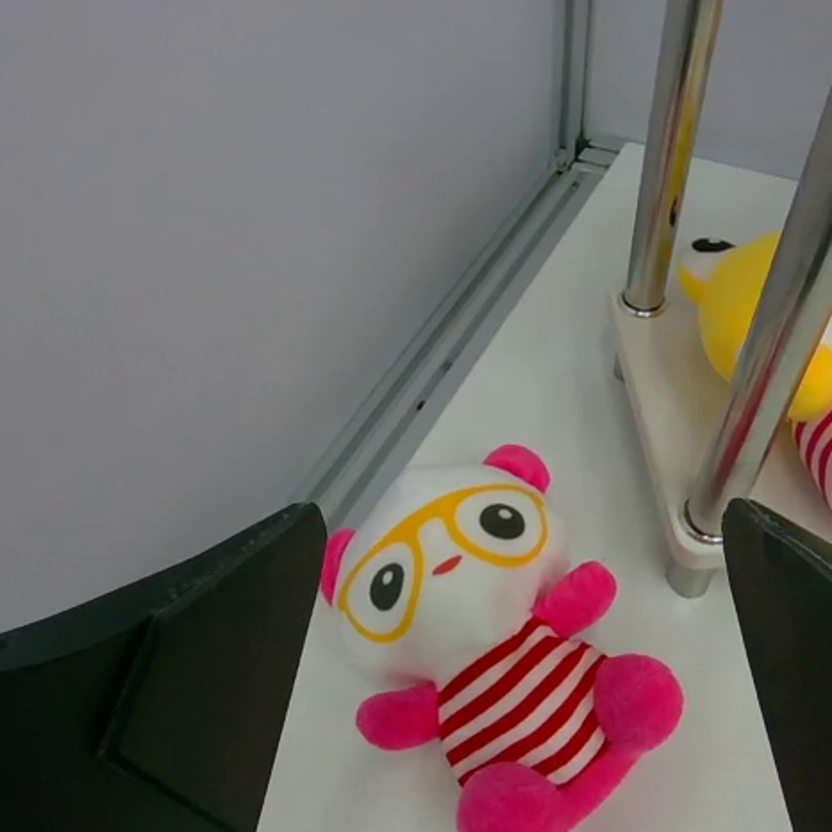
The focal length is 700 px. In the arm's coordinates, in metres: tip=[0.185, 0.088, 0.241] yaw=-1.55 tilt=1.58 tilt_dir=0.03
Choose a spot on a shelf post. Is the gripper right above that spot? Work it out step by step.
Shelf post: at (679, 124)
Going straight down, the gripper lands at: (523, 761)
Gap right in the picture ≈ 0.074 m
Gap up in the picture ≈ 0.256 m
Picture right, in the arm's axes = (cos(yaw), sin(yaw)) = (cos(-1.55), sin(-1.55)) = (0.021, -1.000)
Picture up, in the arm's axes = (-sin(yaw), cos(yaw)) = (1.000, 0.021)
Move = gap right · picture right + gap up · picture up = 0.074 · (0.021, -1.000) + 0.256 · (1.000, 0.021) = (0.258, -0.069) m
New position = tip + move = (0.185, 0.088) + (0.258, -0.069) = (0.443, 0.019) m
Distance to move = √(0.258² + (-0.069)²) = 0.267 m
Lined up (within 0.02 m)? 0.267 ≥ 0.02, so no
